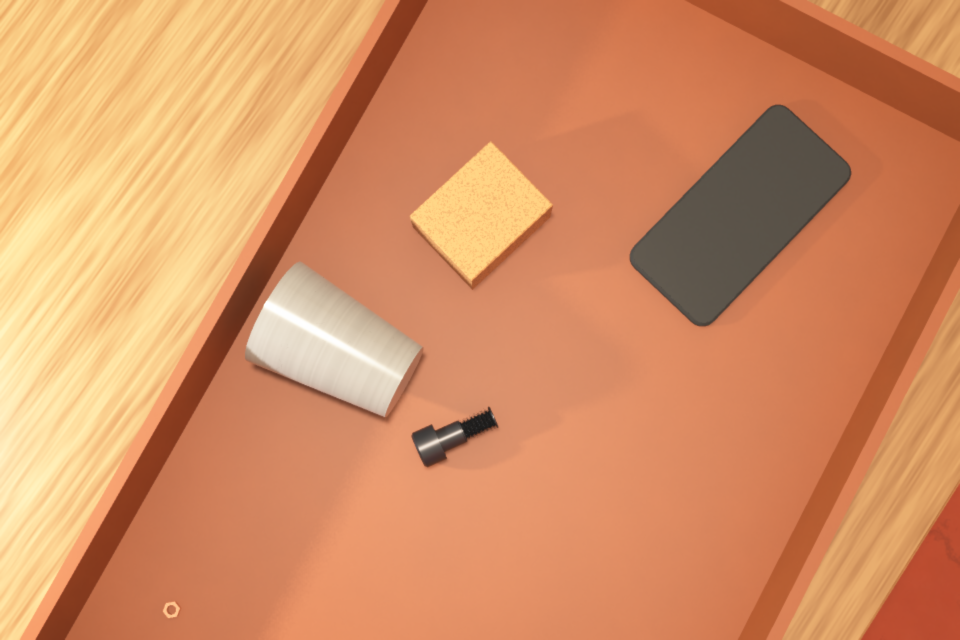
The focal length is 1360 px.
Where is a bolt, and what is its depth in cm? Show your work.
Position in the image: (449, 436)
Endpoints: (417, 451), (494, 417)
Apparent size = √((494 − 417)² + (451 − 417)²) = 84 px
Real size ≈ 5.5 cm
Distance from the camera = focal length × real size / apparent size = 1360 × 5.5 / 84 = 89.0 cm
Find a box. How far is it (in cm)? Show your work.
Position in the image: (481, 215)
Endpoints: (439, 254), (523, 175)
Apparent size = √((523 − 439)² + (254 − 175)²) = 115 px
Real size ≈ 7.4 cm
Distance from the camera = focal length × real size / apparent size = 1360 × 7.4 / 115 = 87.5 cm
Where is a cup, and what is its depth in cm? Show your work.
Position in the image: (332, 342)
Endpoints: (264, 305), (407, 383)
Apparent size = √((407 − 264)² + (383 − 305)²) = 163 px
Real size ≈ 10.1 cm
Distance from the camera = focal length × real size / apparent size = 1360 × 10.1 / 163 = 84.3 cm
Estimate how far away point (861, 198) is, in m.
0.919
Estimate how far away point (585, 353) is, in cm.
90.8
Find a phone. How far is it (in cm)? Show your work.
Position in the image: (740, 215)
Endpoints: (663, 294), (816, 135)
Apparent size = √((816 − 663)² + (294 − 135)²) = 221 px
Real size ≈ 15.0 cm
Distance from the camera = focal length × real size / apparent size = 1360 × 15.0 / 221 = 92.3 cm
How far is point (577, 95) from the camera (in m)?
0.930
